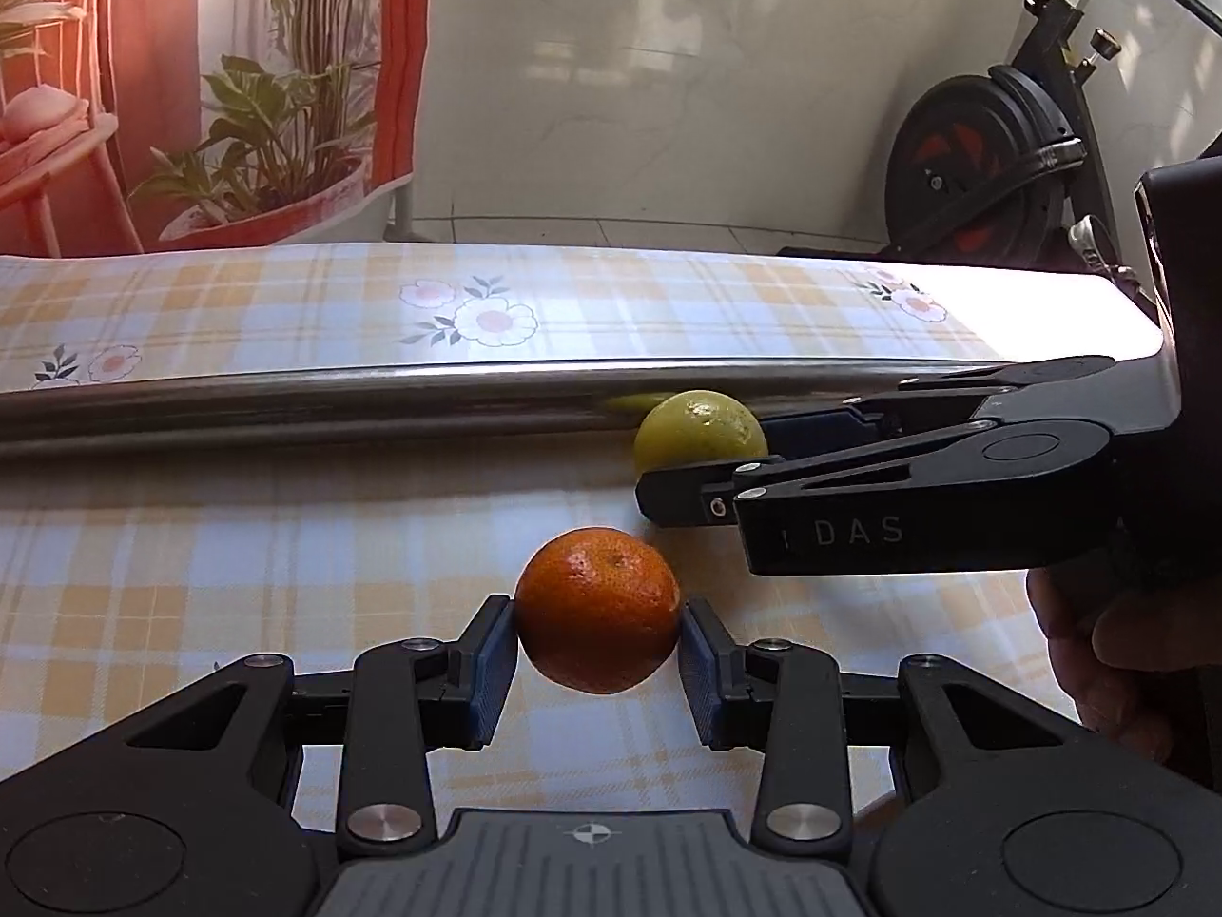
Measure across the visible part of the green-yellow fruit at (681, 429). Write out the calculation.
Physical span ≈ 4.1 cm
Edges: (636, 436), (756, 419)
Span in the image = sqrt((756 - 636)^2 + (436 - 419)^2) = 121 px
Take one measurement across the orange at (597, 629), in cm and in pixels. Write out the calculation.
Physical span ≈ 3.5 cm
Edges: (597, 528), (597, 692)
Span in the image = 692 - 528 = 164 px
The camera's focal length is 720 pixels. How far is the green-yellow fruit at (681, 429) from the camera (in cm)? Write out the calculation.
Distance from the camera = focal length * physical span / span in the image = 720 * 4.1 / 121 = 24.4 cm
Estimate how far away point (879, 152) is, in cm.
141.3
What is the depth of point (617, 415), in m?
0.272
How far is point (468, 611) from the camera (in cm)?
21.8
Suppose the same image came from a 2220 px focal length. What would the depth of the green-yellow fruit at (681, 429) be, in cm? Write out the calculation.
Distance from the camera = focal length * physical span / span in the image = 2220 * 4.1 / 121 = 75.2 cm
